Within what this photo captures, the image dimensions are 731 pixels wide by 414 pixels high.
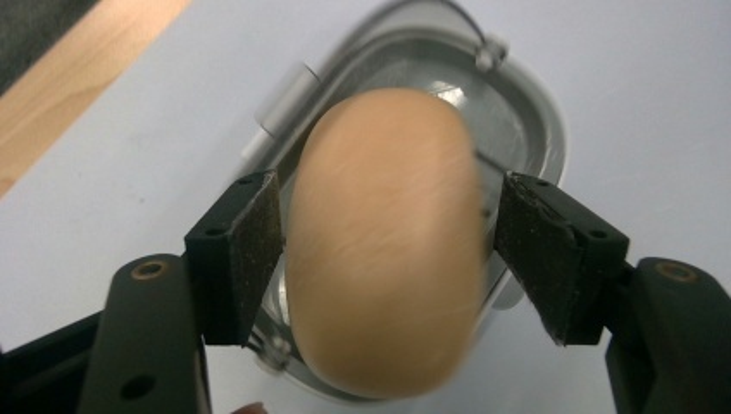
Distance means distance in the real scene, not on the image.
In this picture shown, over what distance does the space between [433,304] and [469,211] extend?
2.2 centimetres

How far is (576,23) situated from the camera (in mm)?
178

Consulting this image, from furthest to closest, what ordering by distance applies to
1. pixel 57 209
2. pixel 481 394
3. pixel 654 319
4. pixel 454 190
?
pixel 57 209 → pixel 481 394 → pixel 454 190 → pixel 654 319

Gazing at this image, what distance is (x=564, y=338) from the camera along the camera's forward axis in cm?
7.5

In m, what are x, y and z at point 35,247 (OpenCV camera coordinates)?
(-0.153, 0.019, 0.172)

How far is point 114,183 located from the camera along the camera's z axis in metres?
0.176

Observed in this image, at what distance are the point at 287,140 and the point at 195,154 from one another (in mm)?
64

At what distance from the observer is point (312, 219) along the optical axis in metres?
0.080

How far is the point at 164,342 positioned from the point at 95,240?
152mm

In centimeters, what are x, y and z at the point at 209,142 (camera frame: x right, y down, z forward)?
(-7.4, -3.1, 17.7)

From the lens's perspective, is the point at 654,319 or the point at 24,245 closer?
the point at 654,319

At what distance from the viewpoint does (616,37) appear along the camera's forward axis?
17.5 cm

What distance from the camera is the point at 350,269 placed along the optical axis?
76mm

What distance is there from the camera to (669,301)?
0.060m

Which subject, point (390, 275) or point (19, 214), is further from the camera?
point (19, 214)

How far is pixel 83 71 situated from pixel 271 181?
19.5 cm

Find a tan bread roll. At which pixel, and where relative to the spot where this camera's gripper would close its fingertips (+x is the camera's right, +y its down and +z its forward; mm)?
(385,240), offset (-1, 11, -32)

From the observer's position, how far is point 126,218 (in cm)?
17.2
